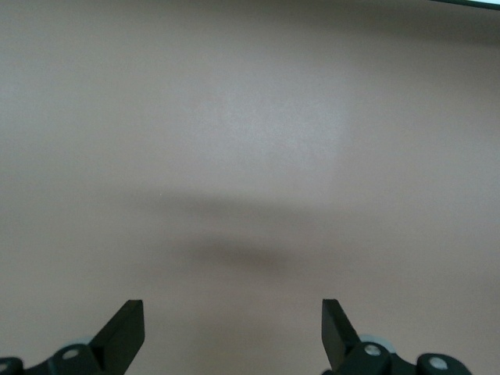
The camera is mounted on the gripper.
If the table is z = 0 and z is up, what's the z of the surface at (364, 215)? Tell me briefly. It's 0.000 m up.
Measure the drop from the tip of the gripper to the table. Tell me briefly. I'd estimate 0.333 m.
